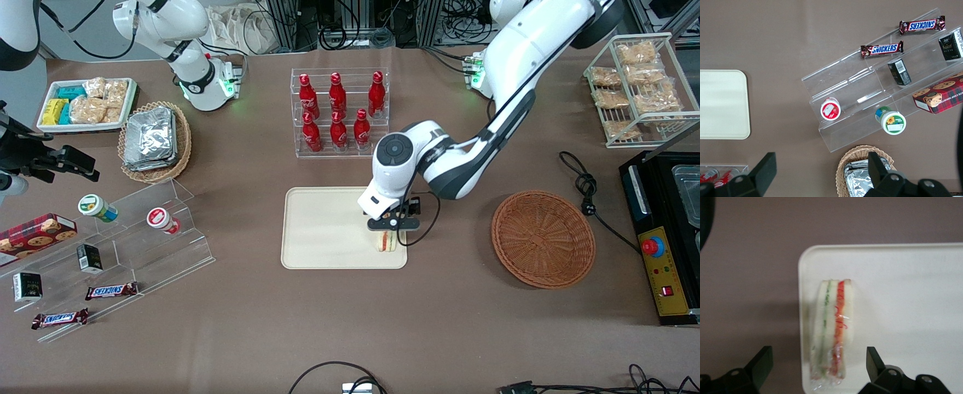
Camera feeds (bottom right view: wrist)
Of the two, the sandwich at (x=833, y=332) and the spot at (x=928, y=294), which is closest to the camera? Comparing how far the sandwich at (x=833, y=332) and the spot at (x=928, y=294) are from the camera, the nearer is the sandwich at (x=833, y=332).
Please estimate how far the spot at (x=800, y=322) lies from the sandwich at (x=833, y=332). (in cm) The real-world distance between the spot at (x=800, y=322) and the sandwich at (x=833, y=332) is approximately 8.5 centimeters.
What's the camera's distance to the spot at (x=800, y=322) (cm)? The depth at the spot at (x=800, y=322) is 27.4 centimeters.
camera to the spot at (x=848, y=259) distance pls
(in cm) Looking through the camera, the spot at (x=848, y=259) is about 25.8 centimeters away.
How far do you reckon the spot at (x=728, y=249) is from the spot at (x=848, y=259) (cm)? The distance from the spot at (x=728, y=249) to the spot at (x=848, y=259) is 20.6 centimeters.
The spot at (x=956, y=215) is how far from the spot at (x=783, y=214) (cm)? A string stretched from the spot at (x=783, y=214) to the spot at (x=956, y=215) would measure 27.0 centimeters.
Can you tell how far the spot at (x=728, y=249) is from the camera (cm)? The spot at (x=728, y=249) appears at a camera distance of 27.1 centimeters.
